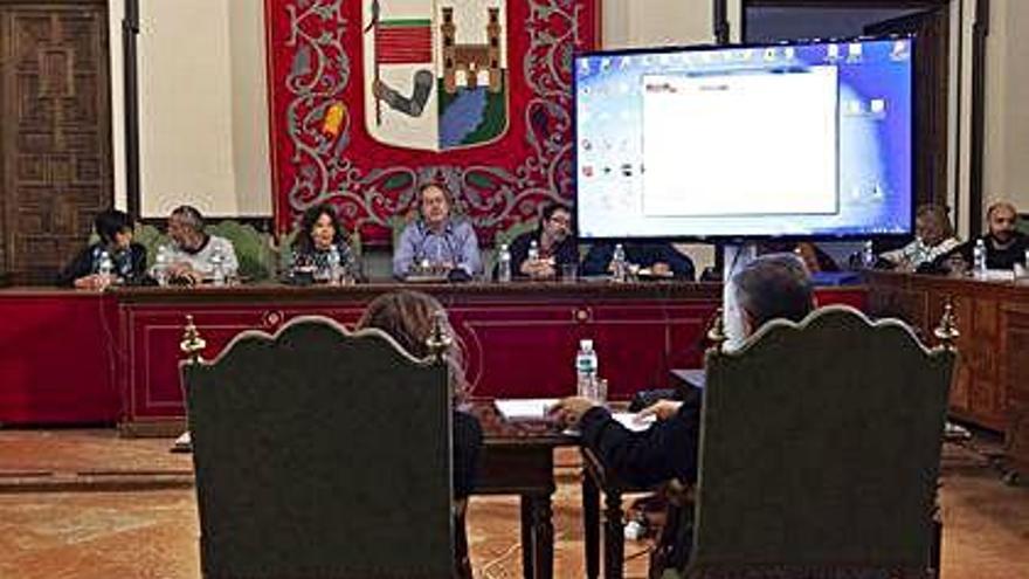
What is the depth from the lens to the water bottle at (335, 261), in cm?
711.7
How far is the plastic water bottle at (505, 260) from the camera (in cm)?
734.4
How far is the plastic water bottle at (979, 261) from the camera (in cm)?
701.2
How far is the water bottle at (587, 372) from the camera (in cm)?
399.6
